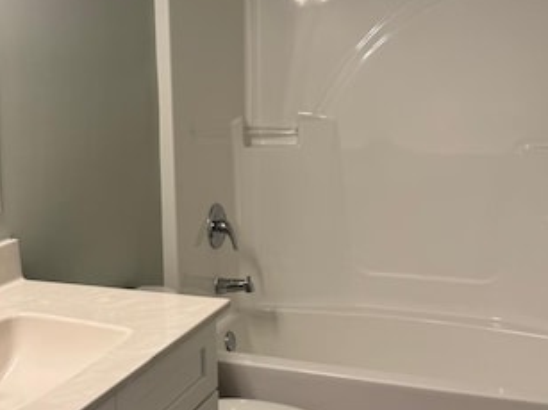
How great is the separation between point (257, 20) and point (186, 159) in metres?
0.83

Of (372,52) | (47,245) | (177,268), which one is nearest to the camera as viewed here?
(47,245)

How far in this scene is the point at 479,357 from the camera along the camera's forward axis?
3091 mm

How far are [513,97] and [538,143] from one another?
190 mm

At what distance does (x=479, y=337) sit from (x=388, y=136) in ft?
2.73

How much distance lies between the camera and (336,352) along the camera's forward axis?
322cm

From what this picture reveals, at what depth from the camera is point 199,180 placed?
2.86 meters

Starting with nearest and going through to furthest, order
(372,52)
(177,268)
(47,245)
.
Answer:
1. (47,245)
2. (177,268)
3. (372,52)

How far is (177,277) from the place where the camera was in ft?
8.78

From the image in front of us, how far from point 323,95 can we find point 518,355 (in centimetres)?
122

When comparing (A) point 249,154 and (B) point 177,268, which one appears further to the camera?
(A) point 249,154

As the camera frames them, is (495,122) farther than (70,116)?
Yes

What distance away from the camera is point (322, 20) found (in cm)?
321

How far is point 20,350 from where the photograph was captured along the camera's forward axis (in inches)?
63.7

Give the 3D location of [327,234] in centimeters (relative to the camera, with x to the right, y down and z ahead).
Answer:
(21, 12, 330)

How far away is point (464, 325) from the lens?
3132 millimetres

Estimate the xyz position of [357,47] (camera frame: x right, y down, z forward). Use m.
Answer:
(0.32, -0.61, 3.18)

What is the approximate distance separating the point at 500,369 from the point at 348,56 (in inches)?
51.5

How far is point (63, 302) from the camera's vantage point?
5.63 ft

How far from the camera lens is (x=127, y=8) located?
2392 millimetres

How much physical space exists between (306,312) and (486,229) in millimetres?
756

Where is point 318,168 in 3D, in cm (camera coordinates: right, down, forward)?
(17, -15, 328)
